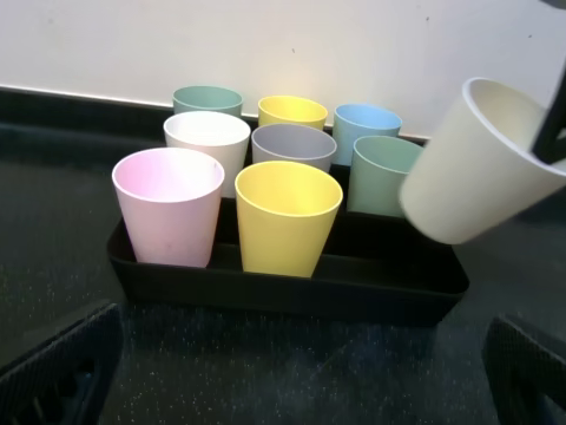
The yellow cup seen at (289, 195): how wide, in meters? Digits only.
0.06
